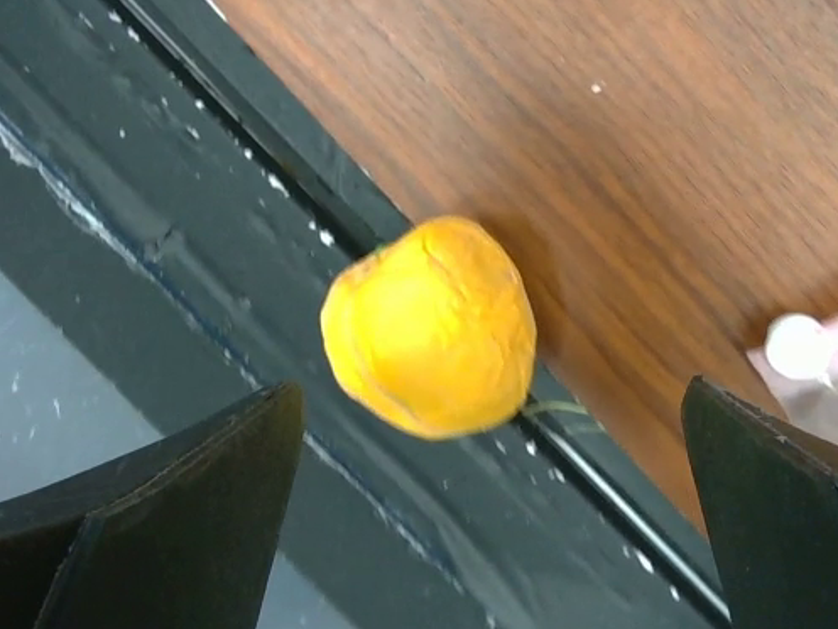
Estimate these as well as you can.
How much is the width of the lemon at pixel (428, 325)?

Approximately 5.6 centimetres.

